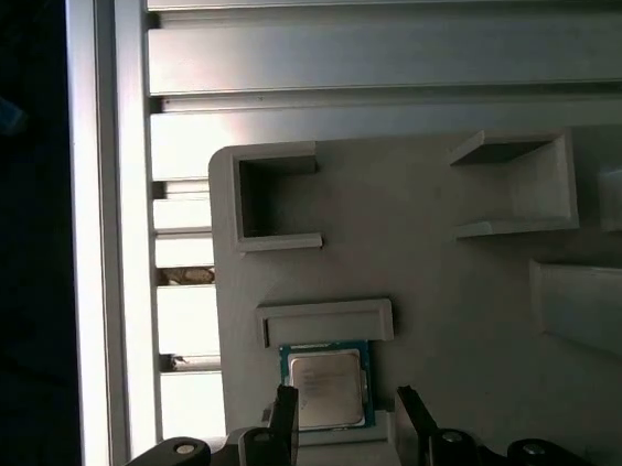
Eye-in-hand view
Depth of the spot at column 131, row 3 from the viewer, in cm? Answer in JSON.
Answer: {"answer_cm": 20.4}
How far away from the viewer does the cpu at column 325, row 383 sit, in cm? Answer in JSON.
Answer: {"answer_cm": 17.9}
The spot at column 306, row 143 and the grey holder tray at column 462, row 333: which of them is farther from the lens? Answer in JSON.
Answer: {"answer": "grey holder tray at column 462, row 333"}
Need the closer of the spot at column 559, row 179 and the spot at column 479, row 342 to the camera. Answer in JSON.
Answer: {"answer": "spot at column 559, row 179"}
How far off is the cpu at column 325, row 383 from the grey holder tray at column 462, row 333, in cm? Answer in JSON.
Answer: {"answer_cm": 6.6}
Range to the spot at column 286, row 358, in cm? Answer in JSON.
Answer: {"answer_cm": 18.2}
